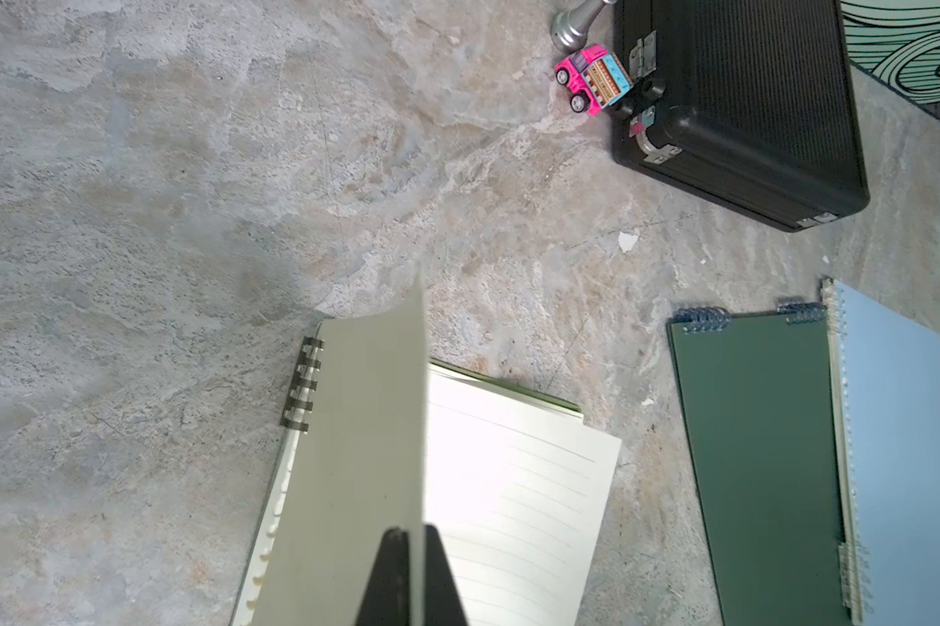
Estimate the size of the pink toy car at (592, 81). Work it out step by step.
Actual size ≈ 4.4 cm
Edges: (575, 53), (608, 106)
Size in the image = sqrt((608 - 575)^2 + (106 - 53)^2) = 62 px
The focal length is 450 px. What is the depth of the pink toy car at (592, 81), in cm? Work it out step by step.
Depth = focal length * actual size / size in the image = 450 * 4.4 / 62 = 31.9 cm
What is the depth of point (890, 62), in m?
0.555
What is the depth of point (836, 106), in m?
0.362
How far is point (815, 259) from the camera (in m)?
0.420
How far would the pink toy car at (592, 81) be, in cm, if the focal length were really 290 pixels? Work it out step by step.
Depth = focal length * actual size / size in the image = 290 * 4.4 / 62 = 20.6 cm
